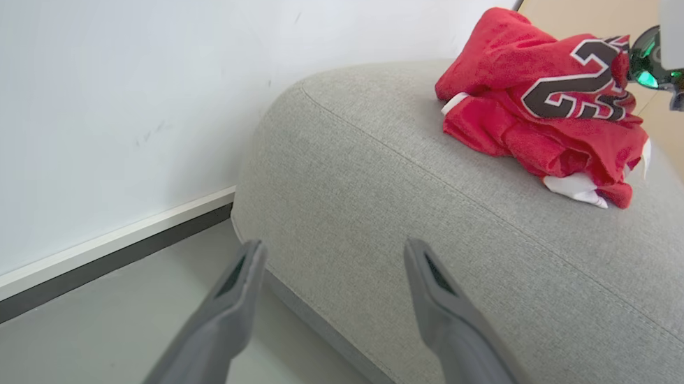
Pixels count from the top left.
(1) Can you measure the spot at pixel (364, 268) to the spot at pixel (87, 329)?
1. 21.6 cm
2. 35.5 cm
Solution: 2
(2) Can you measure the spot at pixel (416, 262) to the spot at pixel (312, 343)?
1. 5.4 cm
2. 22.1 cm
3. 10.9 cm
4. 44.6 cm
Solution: 4
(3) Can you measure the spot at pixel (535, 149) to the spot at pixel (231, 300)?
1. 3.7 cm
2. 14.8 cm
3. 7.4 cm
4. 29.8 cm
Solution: 4
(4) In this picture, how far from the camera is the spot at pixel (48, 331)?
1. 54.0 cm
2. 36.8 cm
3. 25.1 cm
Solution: 2
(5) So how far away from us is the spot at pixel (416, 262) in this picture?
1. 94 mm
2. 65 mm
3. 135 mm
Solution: 1
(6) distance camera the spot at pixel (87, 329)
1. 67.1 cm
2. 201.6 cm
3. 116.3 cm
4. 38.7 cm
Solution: 4
